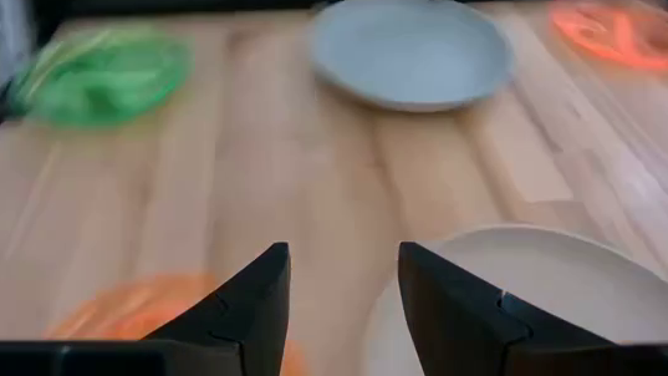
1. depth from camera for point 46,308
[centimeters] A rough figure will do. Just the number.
23
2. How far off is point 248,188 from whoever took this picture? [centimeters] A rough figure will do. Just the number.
30
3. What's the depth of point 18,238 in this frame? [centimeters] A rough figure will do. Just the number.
26
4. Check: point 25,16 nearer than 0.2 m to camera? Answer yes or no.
no
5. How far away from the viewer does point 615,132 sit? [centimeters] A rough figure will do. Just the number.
36
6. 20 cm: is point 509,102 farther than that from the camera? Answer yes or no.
yes
